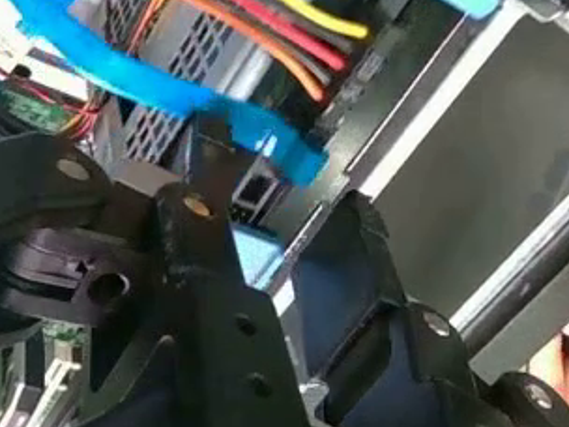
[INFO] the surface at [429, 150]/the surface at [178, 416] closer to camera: the surface at [178, 416]
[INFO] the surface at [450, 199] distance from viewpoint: 236mm
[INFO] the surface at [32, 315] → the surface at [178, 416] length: 35mm
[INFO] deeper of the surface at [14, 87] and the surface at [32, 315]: the surface at [14, 87]
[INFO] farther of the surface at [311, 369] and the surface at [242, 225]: the surface at [242, 225]
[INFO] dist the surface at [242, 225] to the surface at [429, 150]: 103mm
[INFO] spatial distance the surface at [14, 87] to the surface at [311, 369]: 194mm
